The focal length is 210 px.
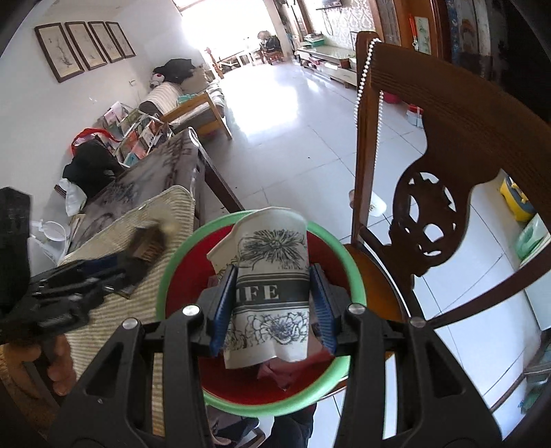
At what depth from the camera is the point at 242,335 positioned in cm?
9.2

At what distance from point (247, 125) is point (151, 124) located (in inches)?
41.74

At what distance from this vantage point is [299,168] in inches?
59.14

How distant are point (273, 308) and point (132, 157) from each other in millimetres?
1585

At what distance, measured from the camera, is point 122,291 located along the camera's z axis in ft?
0.420

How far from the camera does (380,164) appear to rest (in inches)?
50.60

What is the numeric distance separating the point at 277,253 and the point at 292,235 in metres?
0.014

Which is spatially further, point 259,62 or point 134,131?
point 259,62

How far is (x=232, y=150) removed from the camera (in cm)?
196.0

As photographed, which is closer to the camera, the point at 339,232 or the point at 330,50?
the point at 339,232

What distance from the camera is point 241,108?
2621mm

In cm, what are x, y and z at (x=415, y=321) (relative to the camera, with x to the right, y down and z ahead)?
(5.7, 4.2, 6.3)

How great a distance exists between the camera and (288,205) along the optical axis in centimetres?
132.5

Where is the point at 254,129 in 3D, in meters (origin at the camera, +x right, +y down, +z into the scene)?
(-0.210, -0.908, 2.098)

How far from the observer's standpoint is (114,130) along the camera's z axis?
1199 mm

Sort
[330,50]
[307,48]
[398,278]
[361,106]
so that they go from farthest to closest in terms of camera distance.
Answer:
[307,48], [330,50], [398,278], [361,106]

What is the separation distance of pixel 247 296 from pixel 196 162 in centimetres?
56.0

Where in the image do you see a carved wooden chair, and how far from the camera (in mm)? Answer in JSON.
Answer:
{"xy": [434, 179], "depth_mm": 247}
